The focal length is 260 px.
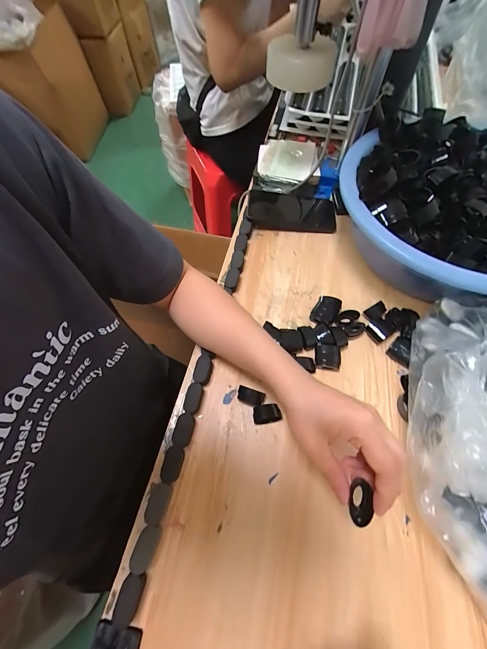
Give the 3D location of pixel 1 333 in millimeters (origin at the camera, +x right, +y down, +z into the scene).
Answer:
(-157, 6, 170)

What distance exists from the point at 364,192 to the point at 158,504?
1.500 feet

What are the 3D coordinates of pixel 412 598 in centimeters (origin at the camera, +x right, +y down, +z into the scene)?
(16.2, 26.2, 25.0)

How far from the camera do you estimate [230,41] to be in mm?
528

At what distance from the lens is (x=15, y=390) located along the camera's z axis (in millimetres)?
187

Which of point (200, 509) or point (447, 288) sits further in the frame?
point (447, 288)

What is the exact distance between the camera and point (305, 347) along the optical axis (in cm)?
36.7

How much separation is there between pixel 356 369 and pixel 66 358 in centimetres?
34.8

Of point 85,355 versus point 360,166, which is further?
point 360,166

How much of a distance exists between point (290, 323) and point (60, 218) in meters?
0.30

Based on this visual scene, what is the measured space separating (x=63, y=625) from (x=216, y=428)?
31.77 inches

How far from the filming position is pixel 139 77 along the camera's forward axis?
6.651ft

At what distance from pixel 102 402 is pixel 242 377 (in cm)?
16.8

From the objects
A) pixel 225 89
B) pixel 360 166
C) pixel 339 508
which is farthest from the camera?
pixel 225 89

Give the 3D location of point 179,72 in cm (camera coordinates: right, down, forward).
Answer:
(-29.4, -115.1, 119.6)

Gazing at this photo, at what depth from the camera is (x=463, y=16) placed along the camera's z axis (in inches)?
37.94

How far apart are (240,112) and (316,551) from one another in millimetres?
933

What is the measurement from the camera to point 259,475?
0.30 meters

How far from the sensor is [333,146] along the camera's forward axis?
2.005 feet

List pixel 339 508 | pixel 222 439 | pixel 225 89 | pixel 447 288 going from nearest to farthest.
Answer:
1. pixel 339 508
2. pixel 222 439
3. pixel 447 288
4. pixel 225 89

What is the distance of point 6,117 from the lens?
0.540 ft

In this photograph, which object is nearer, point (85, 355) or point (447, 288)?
point (85, 355)

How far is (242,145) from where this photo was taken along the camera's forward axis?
0.76 meters
